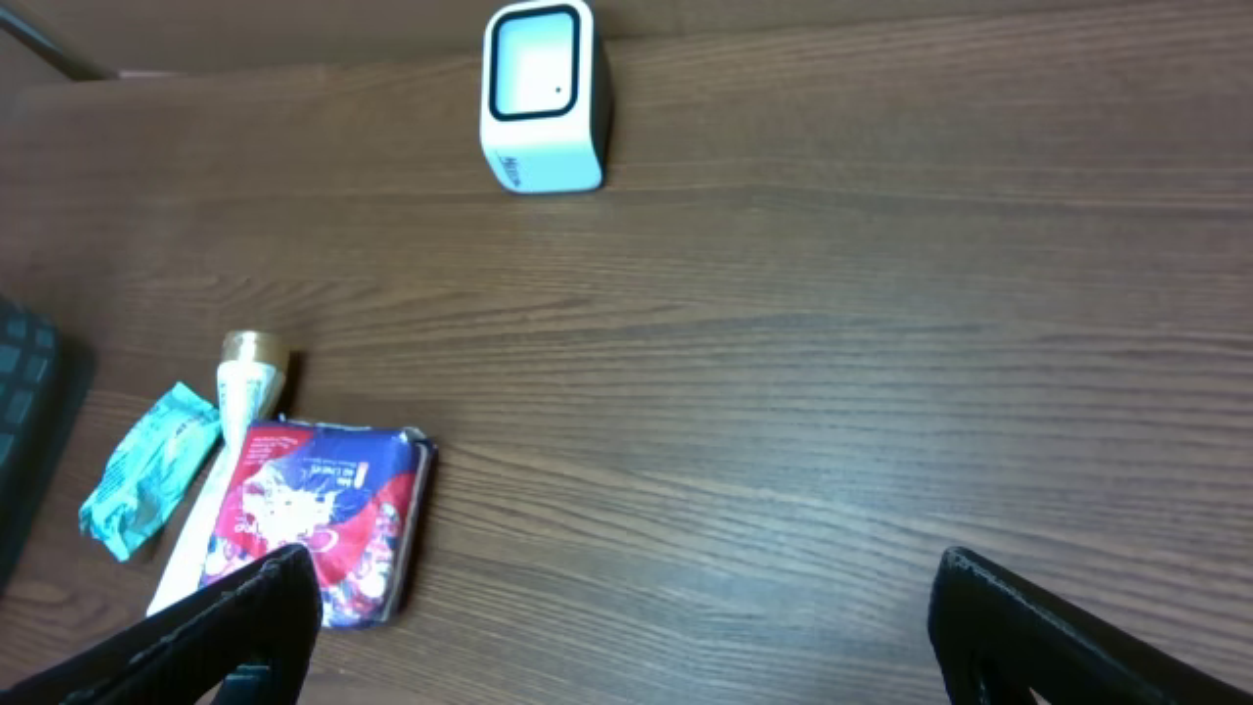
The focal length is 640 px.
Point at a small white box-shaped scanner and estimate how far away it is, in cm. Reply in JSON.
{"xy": [545, 110], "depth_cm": 46.6}
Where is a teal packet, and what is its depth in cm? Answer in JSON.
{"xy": [163, 449], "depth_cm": 49.7}
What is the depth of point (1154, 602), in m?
0.318
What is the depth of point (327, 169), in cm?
60.6
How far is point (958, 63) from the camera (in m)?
0.462
